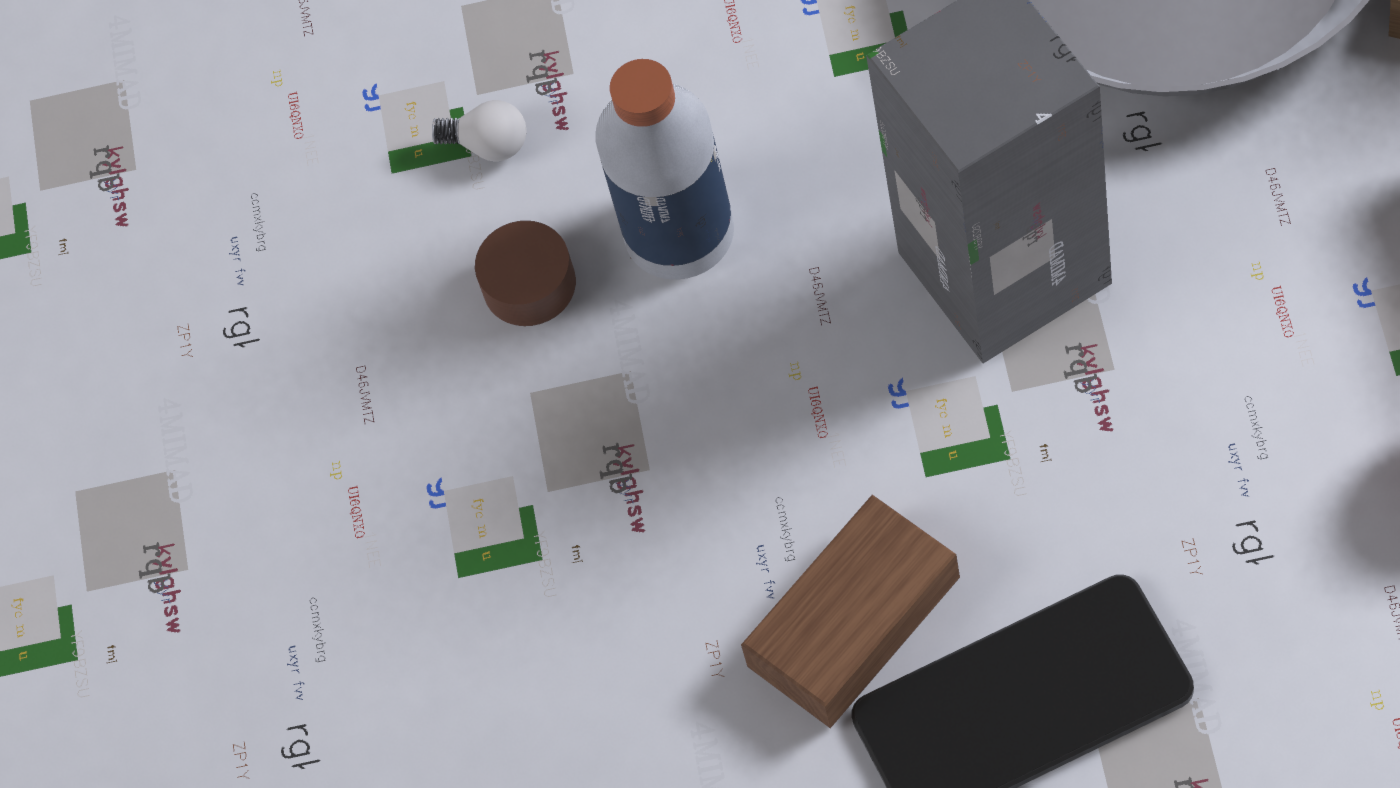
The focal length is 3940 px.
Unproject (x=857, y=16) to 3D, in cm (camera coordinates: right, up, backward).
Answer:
(8.2, 19.6, -205.0)

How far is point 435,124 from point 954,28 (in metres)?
0.333

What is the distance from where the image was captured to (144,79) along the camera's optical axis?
2.087m

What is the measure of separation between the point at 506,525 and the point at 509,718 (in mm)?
102

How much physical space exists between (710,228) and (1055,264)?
0.177 m

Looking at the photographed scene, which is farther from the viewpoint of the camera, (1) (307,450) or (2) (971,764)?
(1) (307,450)

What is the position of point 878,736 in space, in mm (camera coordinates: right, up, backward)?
(84, -162, -1863)

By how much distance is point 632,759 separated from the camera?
1882mm

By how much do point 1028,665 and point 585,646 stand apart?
0.707ft

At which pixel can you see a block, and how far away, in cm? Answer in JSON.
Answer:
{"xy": [851, 610], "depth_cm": 186.9}

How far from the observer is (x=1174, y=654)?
6.113 feet

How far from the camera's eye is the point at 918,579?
187.2 centimetres

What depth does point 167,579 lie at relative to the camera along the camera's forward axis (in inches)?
76.96

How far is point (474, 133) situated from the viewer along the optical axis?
201.6 centimetres

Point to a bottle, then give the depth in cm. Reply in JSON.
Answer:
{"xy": [663, 173], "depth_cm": 190.3}

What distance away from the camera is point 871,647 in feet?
6.101

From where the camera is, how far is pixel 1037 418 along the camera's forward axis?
6.350ft
